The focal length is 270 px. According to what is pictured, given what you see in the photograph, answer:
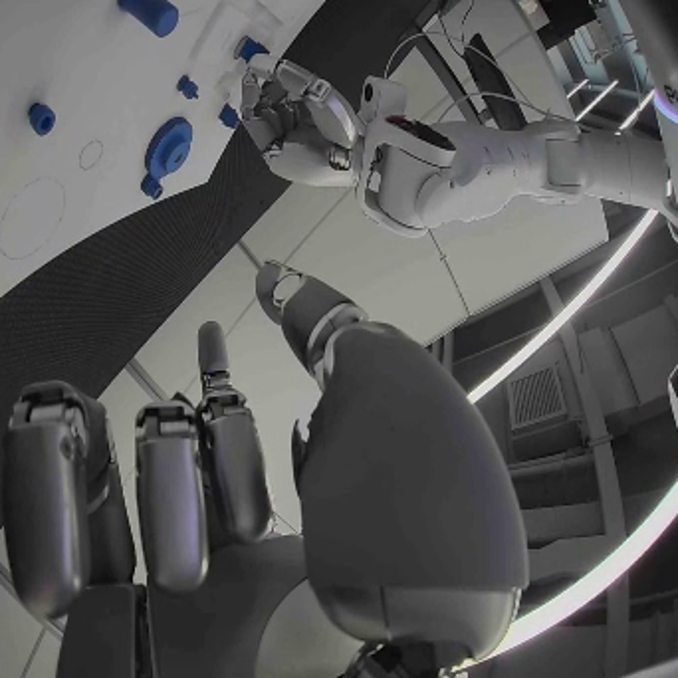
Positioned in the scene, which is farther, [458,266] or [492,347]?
[492,347]

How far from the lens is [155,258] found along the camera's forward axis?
0.42 metres

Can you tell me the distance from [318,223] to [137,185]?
3.966 ft

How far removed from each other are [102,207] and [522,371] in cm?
289.6

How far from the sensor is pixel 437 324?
1.58 m

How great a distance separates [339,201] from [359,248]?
23.4 cm

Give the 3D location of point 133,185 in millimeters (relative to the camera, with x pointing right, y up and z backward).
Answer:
(-212, 145, -218)

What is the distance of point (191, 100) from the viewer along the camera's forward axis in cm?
21.2

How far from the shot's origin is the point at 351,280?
1492mm

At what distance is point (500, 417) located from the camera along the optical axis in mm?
2574

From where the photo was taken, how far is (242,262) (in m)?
1.14

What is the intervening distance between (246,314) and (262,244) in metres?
0.40

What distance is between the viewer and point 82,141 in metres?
0.12

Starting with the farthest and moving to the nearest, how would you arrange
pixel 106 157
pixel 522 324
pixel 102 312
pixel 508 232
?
pixel 522 324, pixel 508 232, pixel 102 312, pixel 106 157

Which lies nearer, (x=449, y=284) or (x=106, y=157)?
(x=106, y=157)

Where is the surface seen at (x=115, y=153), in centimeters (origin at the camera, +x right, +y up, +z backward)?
(-18.7, 14.4, -16.4)

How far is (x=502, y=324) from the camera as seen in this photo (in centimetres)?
285.8

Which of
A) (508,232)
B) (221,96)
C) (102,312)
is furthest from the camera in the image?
(508,232)

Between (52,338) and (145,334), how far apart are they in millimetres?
540

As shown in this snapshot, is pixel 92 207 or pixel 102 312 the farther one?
pixel 102 312

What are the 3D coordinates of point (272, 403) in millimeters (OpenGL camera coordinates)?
(-301, -235, -1178)

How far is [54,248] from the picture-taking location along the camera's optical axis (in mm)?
149

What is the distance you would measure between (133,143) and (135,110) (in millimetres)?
35
